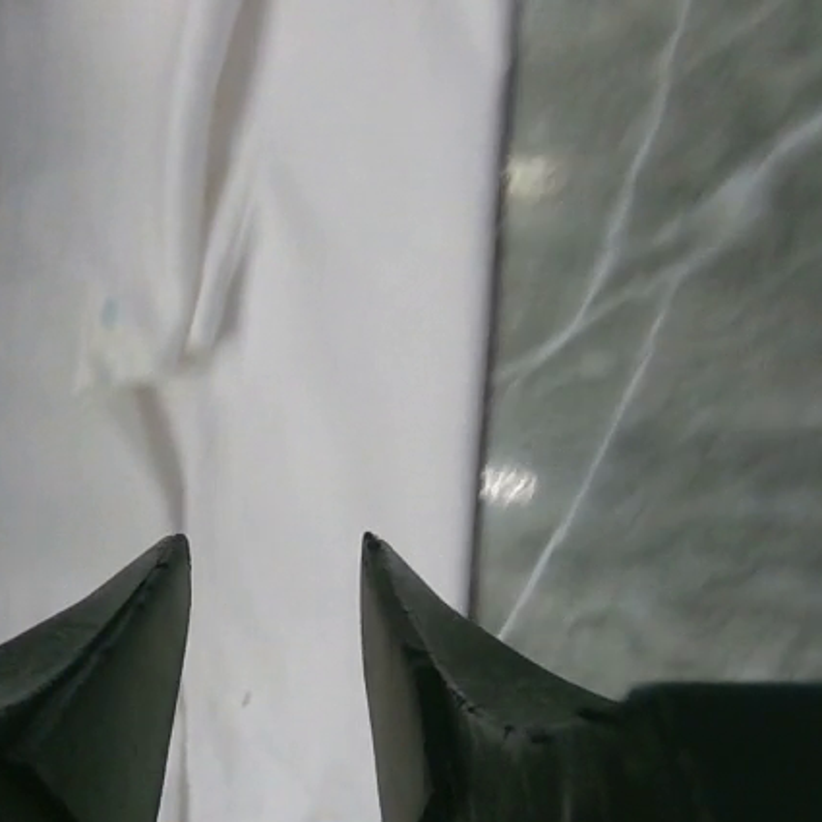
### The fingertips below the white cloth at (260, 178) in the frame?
yep

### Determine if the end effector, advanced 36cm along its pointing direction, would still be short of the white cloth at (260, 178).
nope

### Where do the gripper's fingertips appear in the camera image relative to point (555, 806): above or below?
above

